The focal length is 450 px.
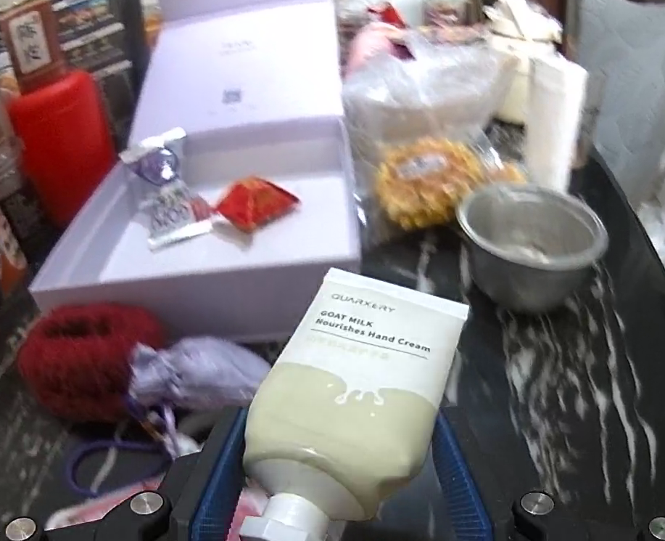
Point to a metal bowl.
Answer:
(530, 245)

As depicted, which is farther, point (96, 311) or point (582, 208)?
point (582, 208)

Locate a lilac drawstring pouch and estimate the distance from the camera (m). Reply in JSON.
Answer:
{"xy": [200, 376], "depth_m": 0.199}

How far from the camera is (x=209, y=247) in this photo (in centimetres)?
35.5

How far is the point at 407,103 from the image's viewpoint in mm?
357

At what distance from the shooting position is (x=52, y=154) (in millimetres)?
366

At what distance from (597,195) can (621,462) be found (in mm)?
290

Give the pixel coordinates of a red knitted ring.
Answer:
(84, 354)

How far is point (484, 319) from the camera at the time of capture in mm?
273

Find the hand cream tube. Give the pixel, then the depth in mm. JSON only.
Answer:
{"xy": [352, 391], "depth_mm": 114}

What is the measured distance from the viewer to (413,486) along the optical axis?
19.4cm

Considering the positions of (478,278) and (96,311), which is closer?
(96,311)

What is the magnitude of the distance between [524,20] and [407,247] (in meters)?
0.33

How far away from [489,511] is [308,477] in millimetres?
41

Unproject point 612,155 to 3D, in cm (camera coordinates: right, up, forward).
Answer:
(41.4, 17.7, 55.8)

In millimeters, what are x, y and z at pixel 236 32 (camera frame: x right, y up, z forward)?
(-114, 283, 469)

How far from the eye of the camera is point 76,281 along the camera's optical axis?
305 millimetres

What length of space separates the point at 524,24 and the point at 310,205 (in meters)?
0.34

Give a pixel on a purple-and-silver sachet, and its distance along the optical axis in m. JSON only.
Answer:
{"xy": [167, 205], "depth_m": 0.363}

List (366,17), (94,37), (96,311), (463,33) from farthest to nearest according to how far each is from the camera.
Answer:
(366,17) → (463,33) → (94,37) → (96,311)

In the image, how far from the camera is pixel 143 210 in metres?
0.42

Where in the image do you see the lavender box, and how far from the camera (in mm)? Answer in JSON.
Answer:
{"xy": [207, 296], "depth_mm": 253}

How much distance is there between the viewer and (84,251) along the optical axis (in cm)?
32.0
